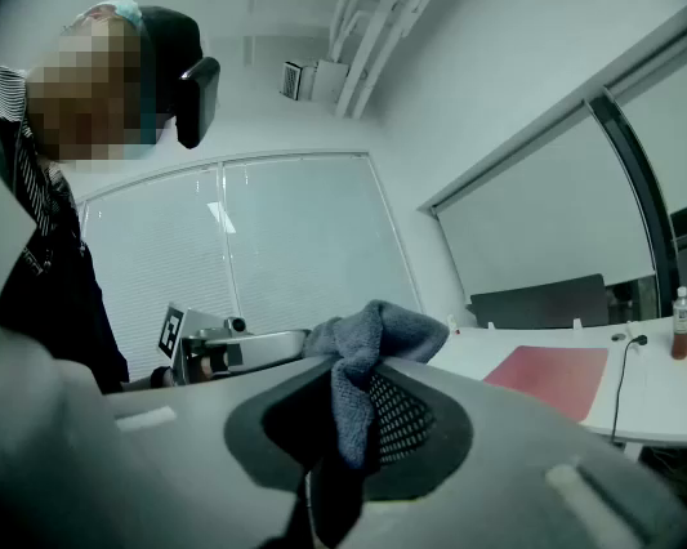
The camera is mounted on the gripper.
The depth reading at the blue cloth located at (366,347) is 10.0 centimeters.
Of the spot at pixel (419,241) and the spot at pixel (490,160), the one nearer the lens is the spot at pixel (490,160).
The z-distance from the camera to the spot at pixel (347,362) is 9.7 centimeters.
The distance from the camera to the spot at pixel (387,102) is 116.7 centimeters.
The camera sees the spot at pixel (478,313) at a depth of 97.4 centimeters.
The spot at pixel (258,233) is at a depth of 99.9 centimeters.
